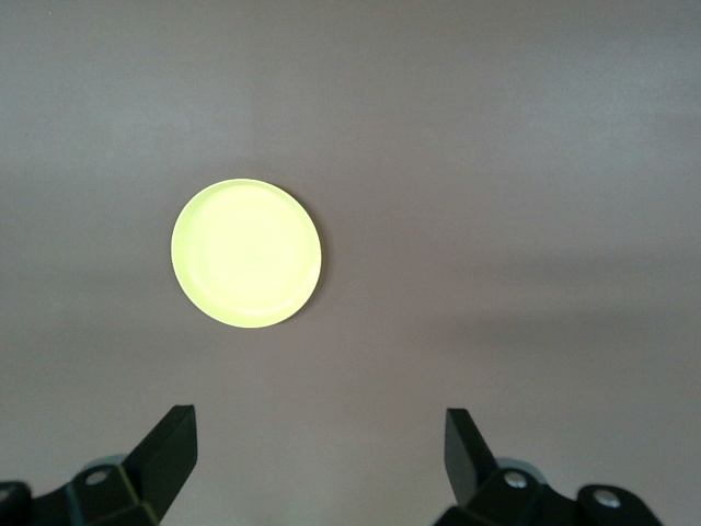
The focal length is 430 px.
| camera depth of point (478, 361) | 550 mm |
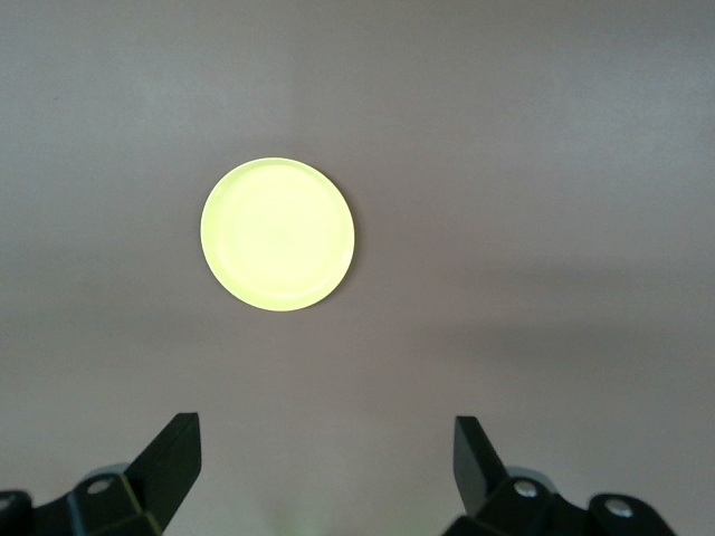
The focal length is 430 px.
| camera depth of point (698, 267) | 522 mm |
